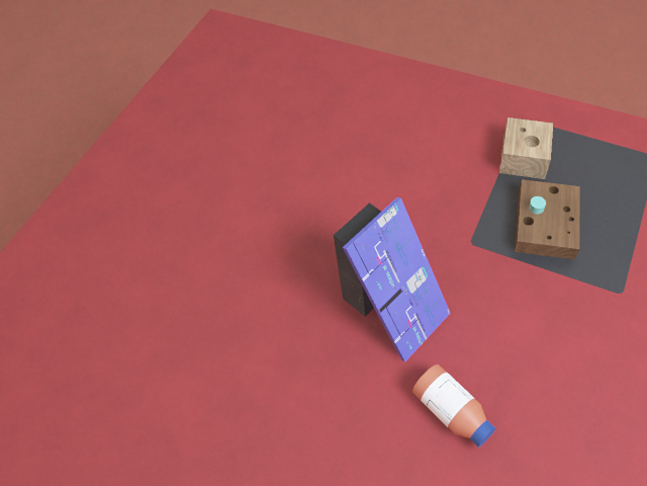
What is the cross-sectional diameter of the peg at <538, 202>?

Roughly 2.1 cm.

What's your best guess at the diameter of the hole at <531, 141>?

Roughly 2.4 cm.

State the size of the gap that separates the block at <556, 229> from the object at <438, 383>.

Roughly 21.6 cm.

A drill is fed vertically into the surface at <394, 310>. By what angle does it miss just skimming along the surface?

Roughly 27 deg.

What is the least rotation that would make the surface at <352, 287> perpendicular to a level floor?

Roughly 0 deg.

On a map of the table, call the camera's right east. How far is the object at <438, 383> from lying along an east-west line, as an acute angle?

Roughly 50 deg.

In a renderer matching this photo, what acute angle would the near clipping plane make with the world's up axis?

Roughly 56 deg.

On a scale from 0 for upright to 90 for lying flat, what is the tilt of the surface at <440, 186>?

Roughly 90 deg.

